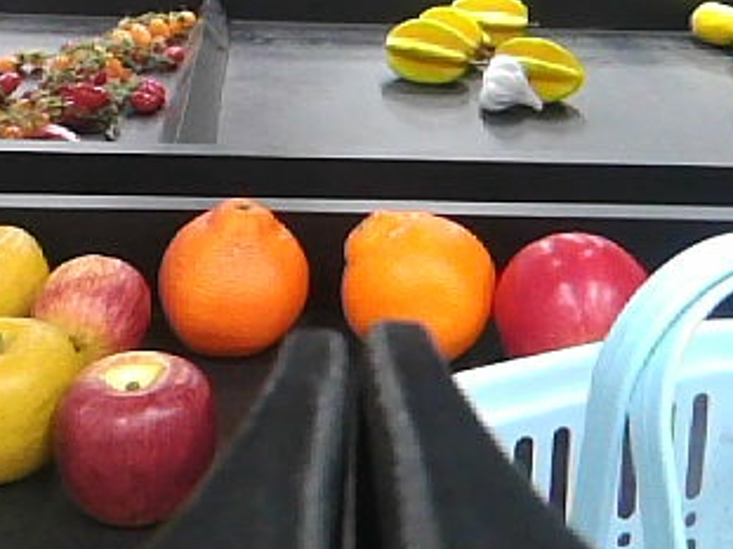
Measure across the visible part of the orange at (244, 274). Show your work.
Real span: about 8.7 cm
Endpoints: (169, 318), (298, 244)
Span in pixels = sqrt((298 - 169)^2 + (318 - 244)^2) = 149 px
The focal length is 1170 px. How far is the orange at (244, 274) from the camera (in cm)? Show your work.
Depth = focal length * real span / span in pixels = 1170 * 8.7 / 149 = 68.3 cm
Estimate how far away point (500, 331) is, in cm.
68.2
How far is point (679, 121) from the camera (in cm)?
118.6
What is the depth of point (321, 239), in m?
0.762
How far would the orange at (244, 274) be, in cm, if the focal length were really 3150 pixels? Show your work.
Depth = focal length * real span / span in pixels = 3150 * 8.7 / 149 = 183.9 cm
